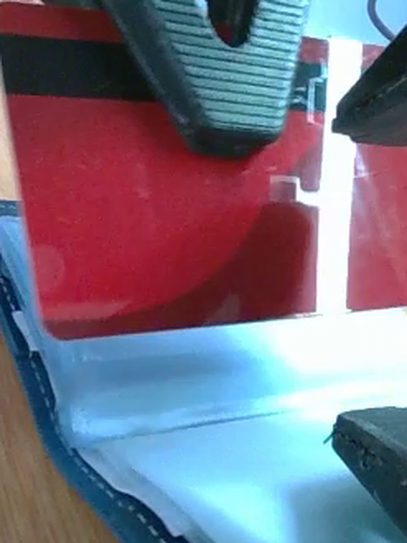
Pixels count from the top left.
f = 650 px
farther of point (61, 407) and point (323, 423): point (323, 423)
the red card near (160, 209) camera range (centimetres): 9.1
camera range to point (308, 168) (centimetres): 10.7
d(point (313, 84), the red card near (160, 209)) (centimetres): 4.2
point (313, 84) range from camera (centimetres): 11.5
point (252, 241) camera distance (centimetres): 9.7
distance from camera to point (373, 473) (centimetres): 8.1
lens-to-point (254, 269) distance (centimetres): 9.5
